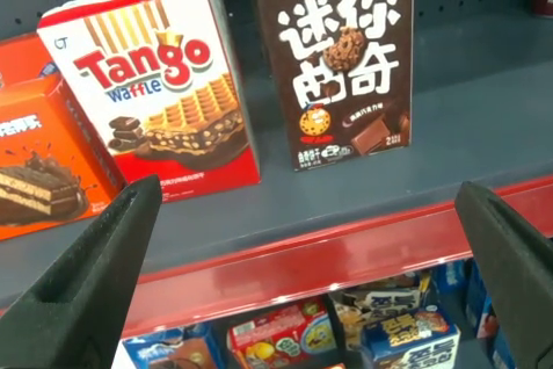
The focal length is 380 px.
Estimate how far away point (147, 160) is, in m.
0.247
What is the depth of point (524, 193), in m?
0.235
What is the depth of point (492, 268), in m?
0.104
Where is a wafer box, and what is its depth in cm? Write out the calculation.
Pixel: (140, 52)
Opposite edges: (84, 110), (238, 76)
Apparent size = √((238 - 84)² + (110 - 76)²) = 158 px
Physical size ≈ 9.3 cm
Depth = focal length × physical size / apparent size = 380 × 9.3 / 158 = 22.4 cm
